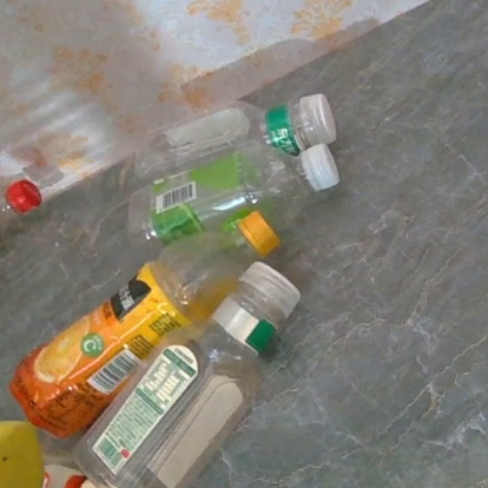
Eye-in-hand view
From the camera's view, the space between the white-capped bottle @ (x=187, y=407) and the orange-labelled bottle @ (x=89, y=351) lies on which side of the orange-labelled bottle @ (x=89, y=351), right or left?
Right
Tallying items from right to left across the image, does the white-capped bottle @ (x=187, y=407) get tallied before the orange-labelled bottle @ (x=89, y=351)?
Yes
